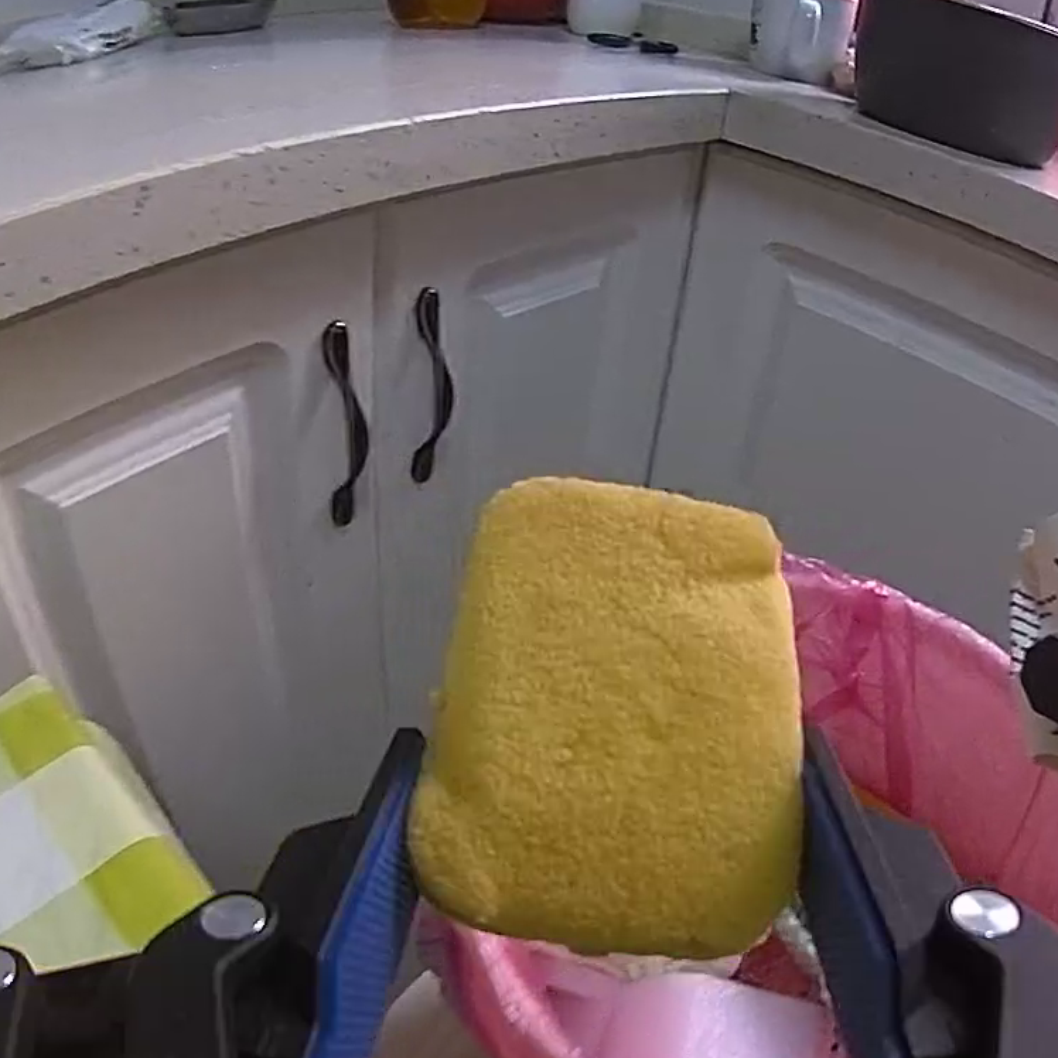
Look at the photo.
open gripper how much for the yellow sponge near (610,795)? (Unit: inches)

About 1.9 inches.

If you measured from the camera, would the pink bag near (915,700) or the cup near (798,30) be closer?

The pink bag.

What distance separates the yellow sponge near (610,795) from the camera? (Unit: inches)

About 4.1 inches.

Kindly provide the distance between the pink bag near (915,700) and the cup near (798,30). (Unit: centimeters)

About 56.1 centimeters.

